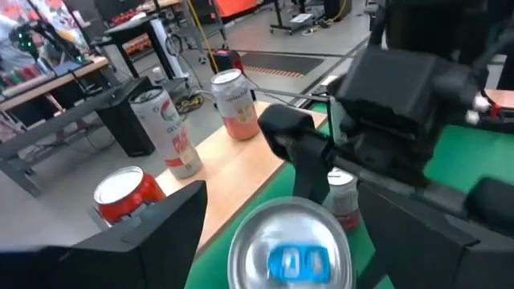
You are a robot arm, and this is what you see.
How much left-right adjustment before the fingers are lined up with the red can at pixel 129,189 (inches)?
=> left 5.7
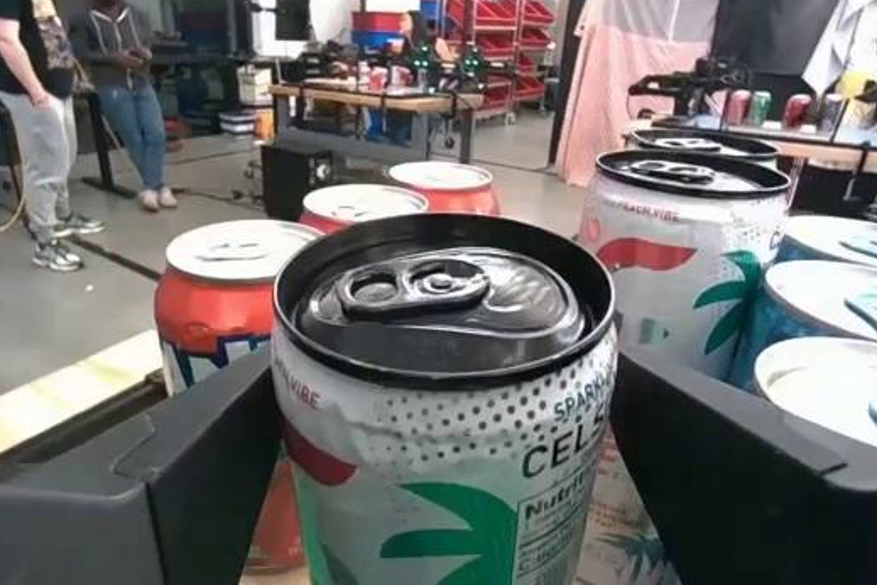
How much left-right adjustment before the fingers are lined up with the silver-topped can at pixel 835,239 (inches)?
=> right 5.1
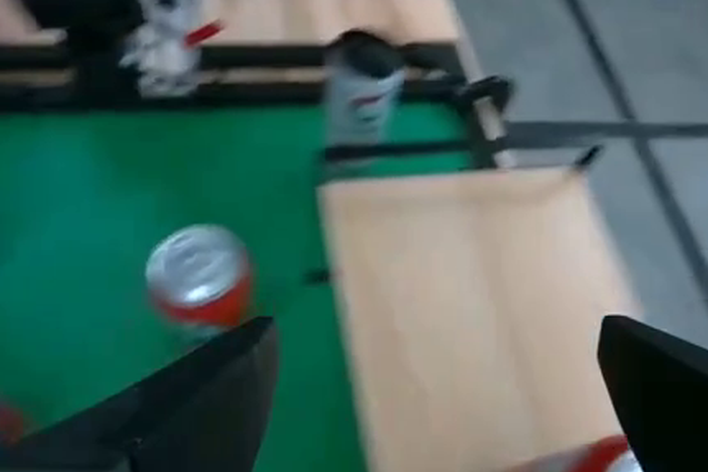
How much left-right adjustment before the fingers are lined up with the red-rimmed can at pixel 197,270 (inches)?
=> left 5.4
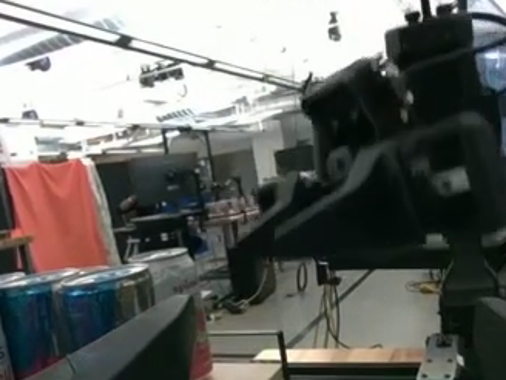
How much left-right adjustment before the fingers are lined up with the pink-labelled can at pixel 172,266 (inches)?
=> left 4.6
